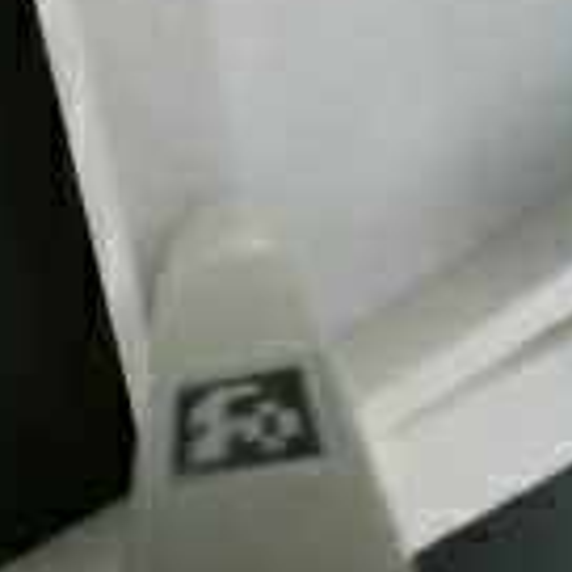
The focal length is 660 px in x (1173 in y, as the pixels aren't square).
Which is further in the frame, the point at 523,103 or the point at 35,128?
the point at 523,103

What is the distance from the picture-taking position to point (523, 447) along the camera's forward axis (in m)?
0.18

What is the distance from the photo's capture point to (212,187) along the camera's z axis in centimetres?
17.9

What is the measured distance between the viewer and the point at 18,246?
170 mm

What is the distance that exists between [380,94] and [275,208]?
0.03m

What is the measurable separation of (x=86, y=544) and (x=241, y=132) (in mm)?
77

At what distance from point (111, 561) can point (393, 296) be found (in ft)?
0.29

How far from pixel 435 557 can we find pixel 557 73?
0.09 m

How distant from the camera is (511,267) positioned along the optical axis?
187 mm

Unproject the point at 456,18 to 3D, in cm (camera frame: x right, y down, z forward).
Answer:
(4.6, -4.0, 18.7)

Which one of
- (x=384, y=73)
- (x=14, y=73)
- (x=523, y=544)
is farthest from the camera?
(x=523, y=544)

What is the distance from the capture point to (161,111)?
0.564 ft

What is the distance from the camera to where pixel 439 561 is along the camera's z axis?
216 millimetres

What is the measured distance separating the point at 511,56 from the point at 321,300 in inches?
2.52

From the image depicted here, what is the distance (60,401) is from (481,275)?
119 millimetres

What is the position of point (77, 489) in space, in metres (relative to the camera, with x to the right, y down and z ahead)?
(-0.059, 0.033, 0.185)

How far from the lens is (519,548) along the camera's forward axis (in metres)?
0.22

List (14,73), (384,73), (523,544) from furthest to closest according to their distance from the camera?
(523,544)
(384,73)
(14,73)

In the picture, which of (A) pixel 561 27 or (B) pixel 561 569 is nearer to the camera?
(A) pixel 561 27

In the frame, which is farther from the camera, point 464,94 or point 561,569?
point 561,569

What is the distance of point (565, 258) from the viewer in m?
0.18

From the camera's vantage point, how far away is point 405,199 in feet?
0.63

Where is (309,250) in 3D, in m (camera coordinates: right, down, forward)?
(0.006, -0.006, 0.188)
